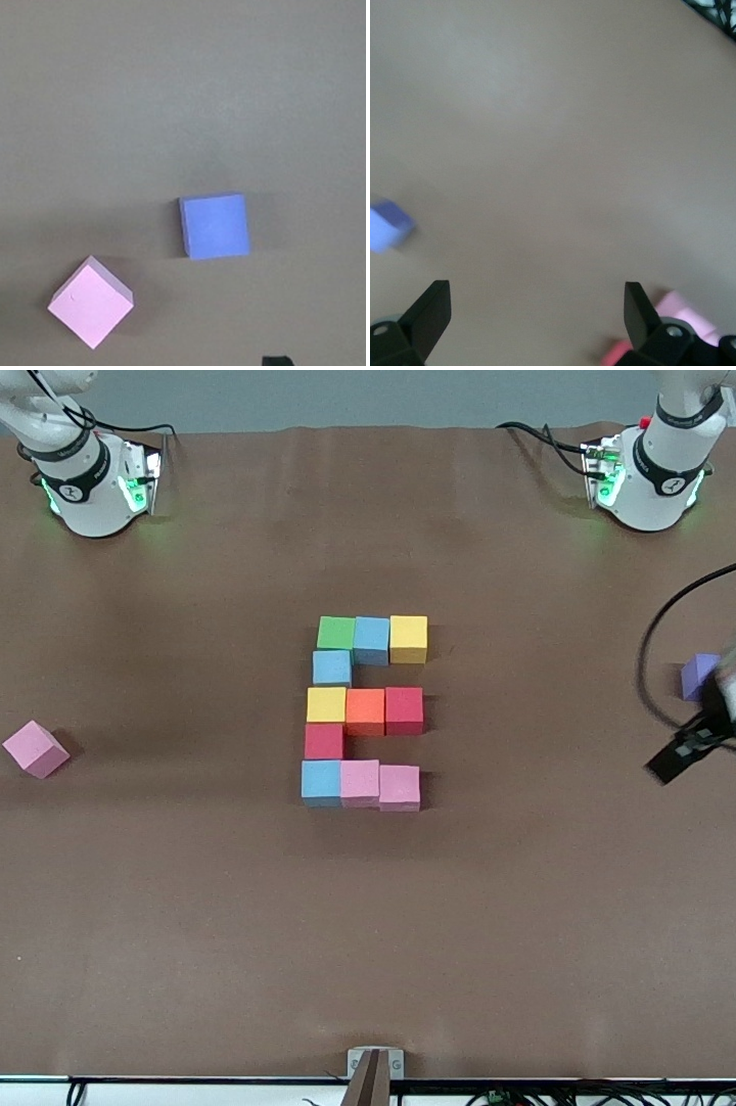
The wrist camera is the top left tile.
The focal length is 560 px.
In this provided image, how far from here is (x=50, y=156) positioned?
59.4 cm

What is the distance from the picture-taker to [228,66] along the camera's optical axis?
2.001ft

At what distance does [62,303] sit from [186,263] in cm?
14.4

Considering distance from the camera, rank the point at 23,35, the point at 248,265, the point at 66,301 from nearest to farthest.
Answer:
the point at 66,301
the point at 23,35
the point at 248,265

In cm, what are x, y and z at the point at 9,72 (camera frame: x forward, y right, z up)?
(58.5, -18.8, 11.9)

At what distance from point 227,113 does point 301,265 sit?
0.613 feet

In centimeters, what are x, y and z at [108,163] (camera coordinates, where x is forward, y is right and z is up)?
(60.1, -8.1, 2.1)

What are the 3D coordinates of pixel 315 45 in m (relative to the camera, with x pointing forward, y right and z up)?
(0.619, 0.143, 0.151)

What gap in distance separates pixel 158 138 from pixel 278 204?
150 millimetres

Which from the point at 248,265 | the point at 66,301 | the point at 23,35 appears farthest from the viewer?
the point at 248,265

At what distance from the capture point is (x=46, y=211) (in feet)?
1.957

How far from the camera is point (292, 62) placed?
61.7 centimetres

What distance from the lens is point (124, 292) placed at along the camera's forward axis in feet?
1.897

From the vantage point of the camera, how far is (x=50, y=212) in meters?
0.597

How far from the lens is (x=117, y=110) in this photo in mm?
599

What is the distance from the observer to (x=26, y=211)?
594 millimetres

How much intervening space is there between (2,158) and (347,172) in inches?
14.88

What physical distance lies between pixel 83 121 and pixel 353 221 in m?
0.316

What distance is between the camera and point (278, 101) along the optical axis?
2.026 ft

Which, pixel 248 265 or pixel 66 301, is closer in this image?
pixel 66 301

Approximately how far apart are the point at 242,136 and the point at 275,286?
169 mm

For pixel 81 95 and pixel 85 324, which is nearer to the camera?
pixel 85 324
